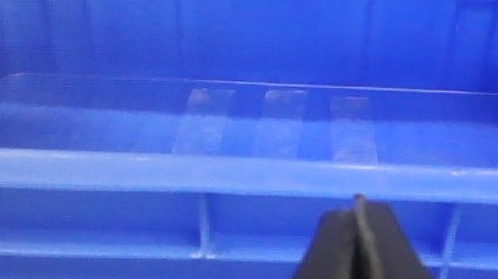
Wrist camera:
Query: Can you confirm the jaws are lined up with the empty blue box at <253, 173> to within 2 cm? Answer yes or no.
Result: no
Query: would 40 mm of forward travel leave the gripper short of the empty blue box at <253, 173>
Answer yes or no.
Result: yes
